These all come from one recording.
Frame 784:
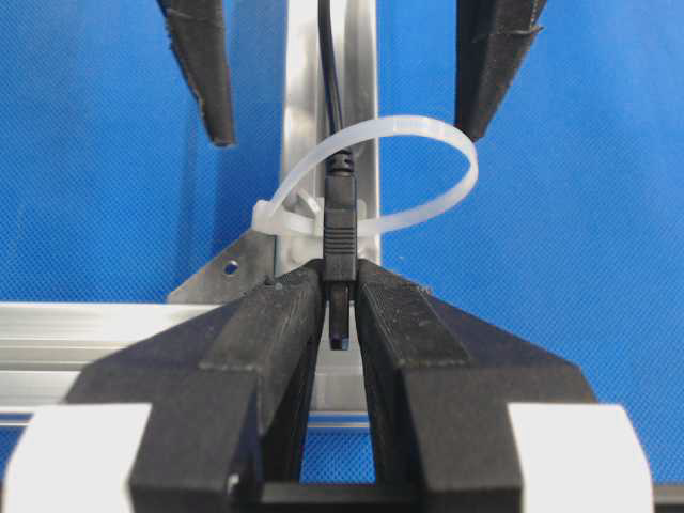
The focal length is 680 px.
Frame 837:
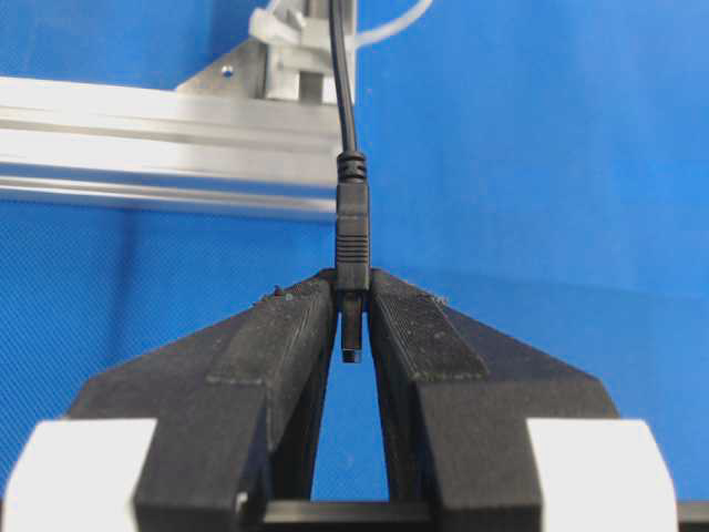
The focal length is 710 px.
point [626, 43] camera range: 289 millimeters.
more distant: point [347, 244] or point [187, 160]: Point [187, 160].
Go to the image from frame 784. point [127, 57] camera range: 243 millimeters.
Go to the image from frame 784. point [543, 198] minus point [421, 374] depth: 151 millimeters.
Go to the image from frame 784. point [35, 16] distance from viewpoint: 249 millimeters.
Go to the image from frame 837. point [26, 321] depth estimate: 215 millimeters.
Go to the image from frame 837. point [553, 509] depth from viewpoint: 62 millimeters.
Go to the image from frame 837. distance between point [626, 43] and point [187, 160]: 190 millimeters.
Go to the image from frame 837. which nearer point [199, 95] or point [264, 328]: Point [264, 328].
